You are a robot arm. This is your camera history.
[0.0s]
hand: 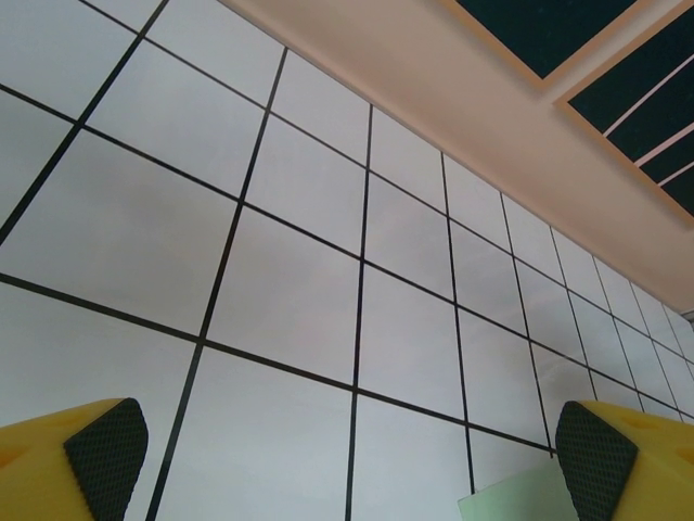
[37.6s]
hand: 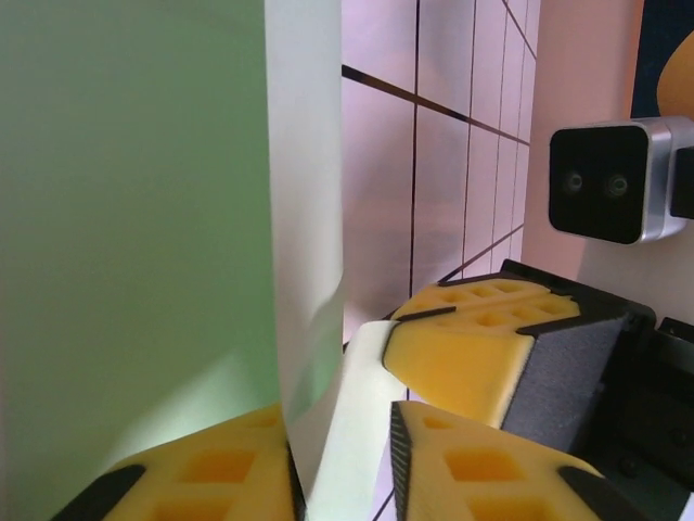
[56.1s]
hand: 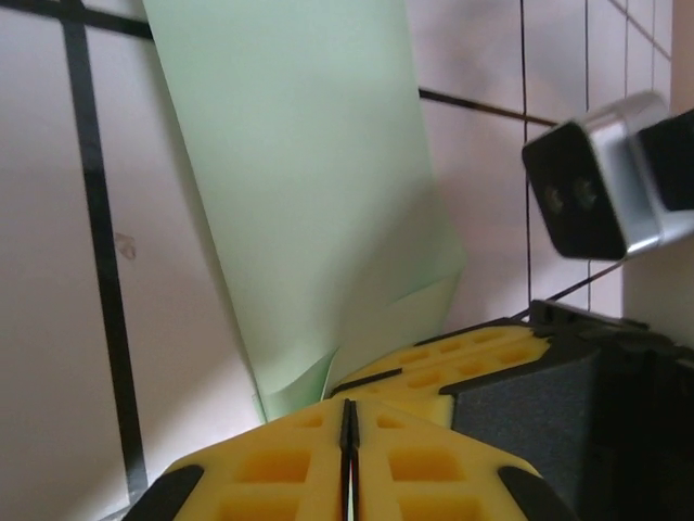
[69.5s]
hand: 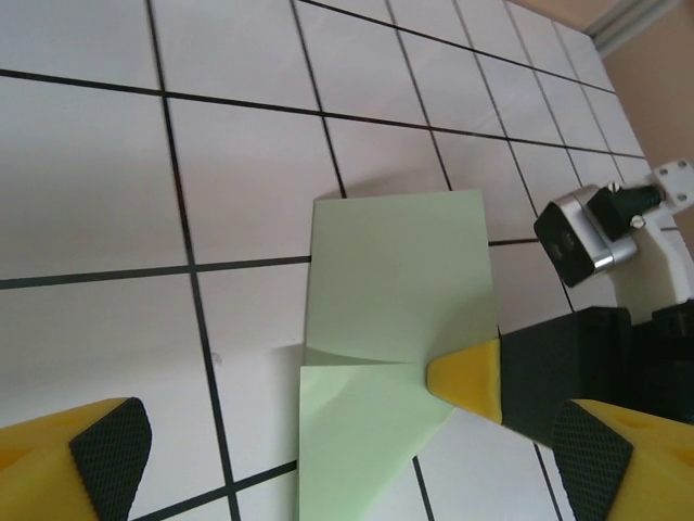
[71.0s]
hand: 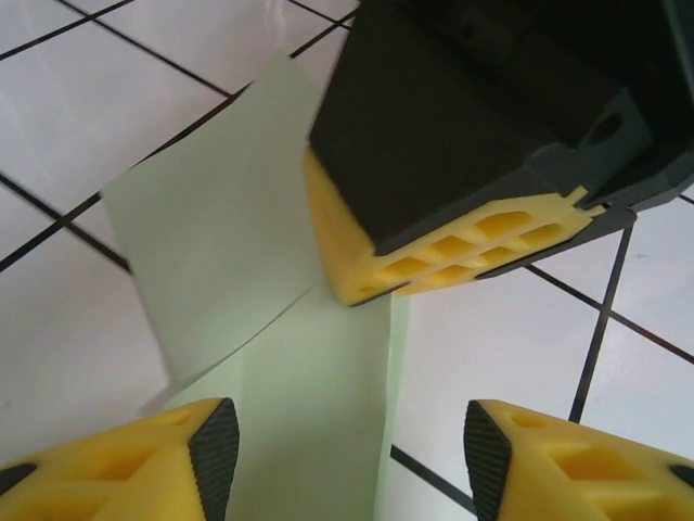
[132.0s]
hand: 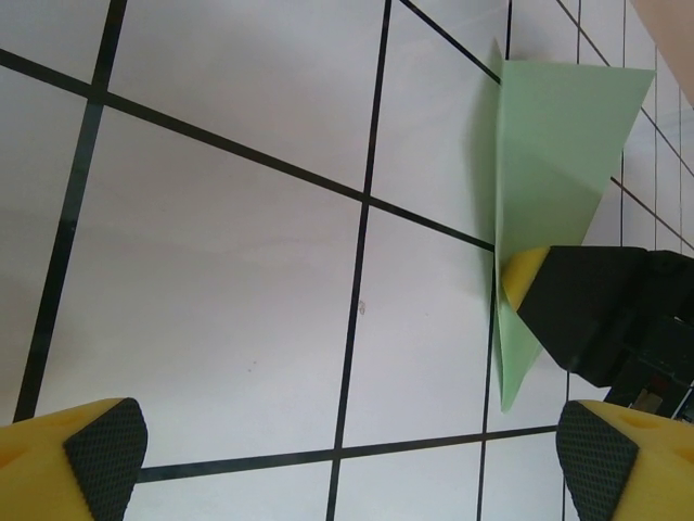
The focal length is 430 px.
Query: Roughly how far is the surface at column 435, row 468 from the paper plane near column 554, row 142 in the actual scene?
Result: around 19.9 cm
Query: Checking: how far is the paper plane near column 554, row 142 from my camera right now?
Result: around 26.0 cm
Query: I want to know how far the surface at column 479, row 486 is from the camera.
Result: around 21.9 cm
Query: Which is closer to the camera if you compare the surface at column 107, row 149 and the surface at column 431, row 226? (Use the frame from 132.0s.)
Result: the surface at column 107, row 149
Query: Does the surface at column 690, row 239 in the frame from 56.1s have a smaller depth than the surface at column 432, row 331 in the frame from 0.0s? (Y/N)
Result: Y
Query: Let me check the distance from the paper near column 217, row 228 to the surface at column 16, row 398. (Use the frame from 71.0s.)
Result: around 8.6 cm
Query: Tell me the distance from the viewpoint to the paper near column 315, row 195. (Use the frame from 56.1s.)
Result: around 12.2 cm
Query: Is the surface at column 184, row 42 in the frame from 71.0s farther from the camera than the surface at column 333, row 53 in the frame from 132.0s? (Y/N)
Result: Y
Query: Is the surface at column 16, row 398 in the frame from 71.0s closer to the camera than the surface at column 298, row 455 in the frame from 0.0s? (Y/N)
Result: Y
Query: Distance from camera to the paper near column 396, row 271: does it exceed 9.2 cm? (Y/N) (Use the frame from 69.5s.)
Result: Y
